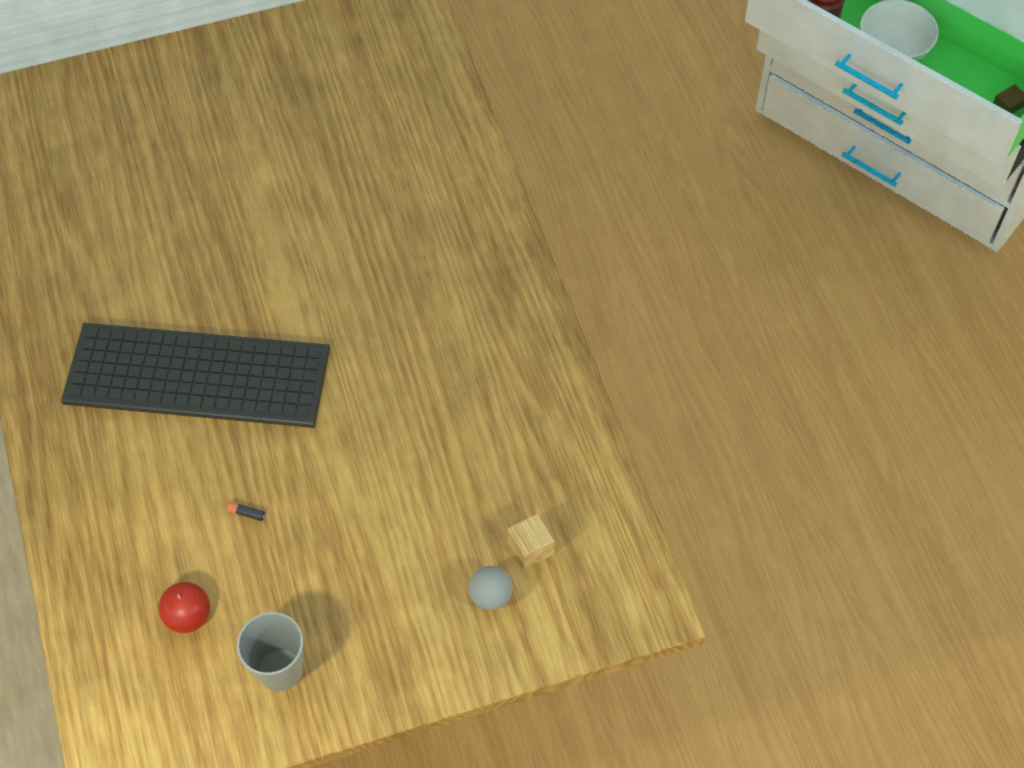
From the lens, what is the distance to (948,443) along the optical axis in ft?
10.196

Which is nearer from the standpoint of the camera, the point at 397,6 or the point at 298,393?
the point at 298,393

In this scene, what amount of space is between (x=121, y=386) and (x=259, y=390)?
0.193m

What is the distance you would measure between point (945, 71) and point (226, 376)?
5.095 ft

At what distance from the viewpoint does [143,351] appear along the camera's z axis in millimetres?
2252

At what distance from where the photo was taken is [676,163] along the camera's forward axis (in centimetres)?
345.3

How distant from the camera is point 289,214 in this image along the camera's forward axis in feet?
7.839

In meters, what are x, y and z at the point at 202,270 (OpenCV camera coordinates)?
(-0.455, -0.167, 2.340)

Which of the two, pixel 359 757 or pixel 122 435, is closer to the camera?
pixel 122 435

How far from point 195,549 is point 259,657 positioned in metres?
0.187

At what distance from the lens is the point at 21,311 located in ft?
7.570

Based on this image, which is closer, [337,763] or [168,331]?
[168,331]

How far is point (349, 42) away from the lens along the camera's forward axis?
8.390ft

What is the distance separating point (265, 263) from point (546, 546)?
626 millimetres

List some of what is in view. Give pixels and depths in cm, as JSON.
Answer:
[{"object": "ball", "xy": [490, 588], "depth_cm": 202.9}, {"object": "keyboard", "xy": [197, 375], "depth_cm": 223.2}]

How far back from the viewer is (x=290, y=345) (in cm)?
225.5

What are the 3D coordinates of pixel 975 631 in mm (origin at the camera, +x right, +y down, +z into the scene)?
(849, 453, 2915)

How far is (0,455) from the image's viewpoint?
284.5cm
